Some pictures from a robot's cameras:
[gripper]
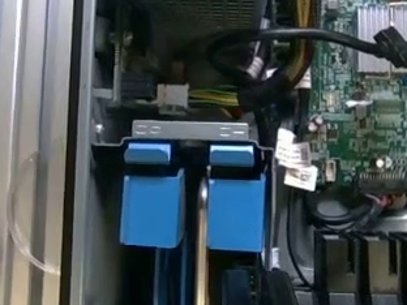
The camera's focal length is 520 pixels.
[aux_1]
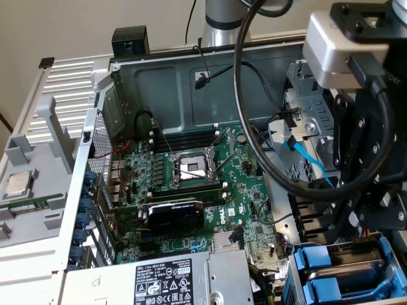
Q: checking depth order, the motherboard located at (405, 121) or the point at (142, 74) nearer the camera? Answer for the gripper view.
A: The point at (142, 74).
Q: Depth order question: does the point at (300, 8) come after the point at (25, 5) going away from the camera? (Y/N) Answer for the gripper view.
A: N.
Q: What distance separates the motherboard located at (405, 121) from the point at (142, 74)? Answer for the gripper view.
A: 190 mm.
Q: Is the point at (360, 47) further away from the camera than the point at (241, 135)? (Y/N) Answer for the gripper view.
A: Y.
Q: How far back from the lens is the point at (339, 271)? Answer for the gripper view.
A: 255 mm.
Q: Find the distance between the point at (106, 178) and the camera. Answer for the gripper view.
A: 206 mm.
